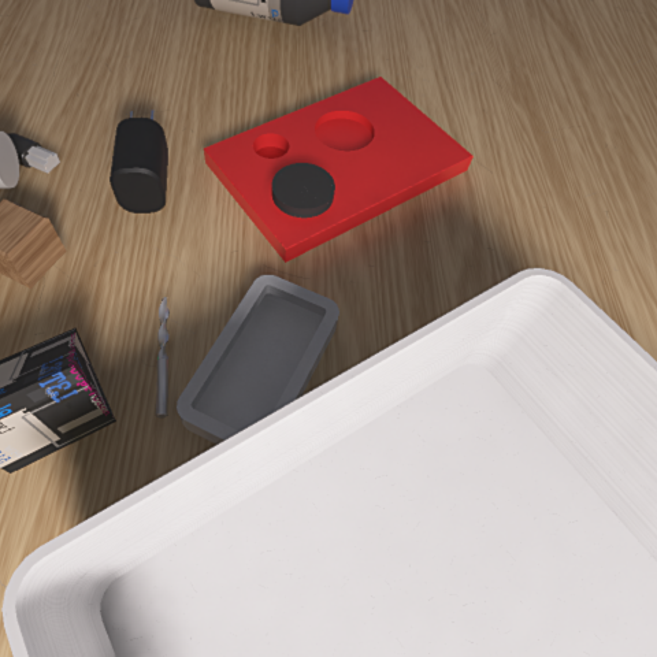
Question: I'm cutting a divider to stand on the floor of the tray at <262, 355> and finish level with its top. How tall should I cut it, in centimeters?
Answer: Approximately 0.8 cm.

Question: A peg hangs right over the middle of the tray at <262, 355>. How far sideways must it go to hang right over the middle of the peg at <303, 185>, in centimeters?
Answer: Approximately 11.0 cm.

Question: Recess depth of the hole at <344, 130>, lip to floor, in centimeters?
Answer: Approximately 0.6 cm.

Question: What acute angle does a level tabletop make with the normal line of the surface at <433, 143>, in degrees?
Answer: Approximately 90 degrees.

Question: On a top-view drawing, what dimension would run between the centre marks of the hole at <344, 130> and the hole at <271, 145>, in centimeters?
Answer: Approximately 5.0 cm.

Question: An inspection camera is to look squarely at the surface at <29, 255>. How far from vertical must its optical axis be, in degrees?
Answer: Approximately 90 degrees.

